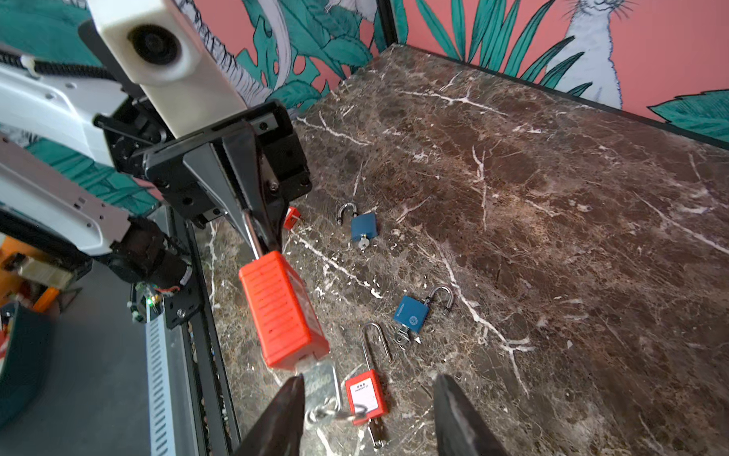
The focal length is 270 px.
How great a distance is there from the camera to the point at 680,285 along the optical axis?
285 mm

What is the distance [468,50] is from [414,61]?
0.13 meters

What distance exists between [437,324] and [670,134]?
414 mm

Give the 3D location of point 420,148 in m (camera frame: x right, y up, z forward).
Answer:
(0.109, 0.141, 0.526)

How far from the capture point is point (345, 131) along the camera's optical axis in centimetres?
63.8

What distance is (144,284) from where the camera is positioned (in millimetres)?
531

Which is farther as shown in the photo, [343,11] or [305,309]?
[343,11]

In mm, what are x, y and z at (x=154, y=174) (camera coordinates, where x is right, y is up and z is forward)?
(-135, 32, 177)

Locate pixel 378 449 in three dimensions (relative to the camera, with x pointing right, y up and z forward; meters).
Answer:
(0.015, -0.229, 0.294)

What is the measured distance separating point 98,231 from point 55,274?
46.5 cm

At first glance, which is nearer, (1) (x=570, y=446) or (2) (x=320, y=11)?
(1) (x=570, y=446)

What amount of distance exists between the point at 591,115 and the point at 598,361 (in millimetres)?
363

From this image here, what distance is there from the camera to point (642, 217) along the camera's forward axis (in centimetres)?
33.3

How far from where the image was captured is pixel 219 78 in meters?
0.18

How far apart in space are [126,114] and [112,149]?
0.04 m

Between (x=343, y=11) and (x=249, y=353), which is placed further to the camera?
(x=343, y=11)

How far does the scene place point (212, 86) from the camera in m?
0.18

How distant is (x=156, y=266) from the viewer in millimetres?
480

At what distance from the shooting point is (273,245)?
157mm

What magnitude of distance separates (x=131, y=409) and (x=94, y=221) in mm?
277

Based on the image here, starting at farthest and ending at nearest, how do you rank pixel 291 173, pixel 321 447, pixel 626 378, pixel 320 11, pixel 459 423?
pixel 320 11 → pixel 321 447 → pixel 626 378 → pixel 291 173 → pixel 459 423

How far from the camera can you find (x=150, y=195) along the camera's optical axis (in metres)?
0.74

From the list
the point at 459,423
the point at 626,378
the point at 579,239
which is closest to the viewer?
the point at 459,423
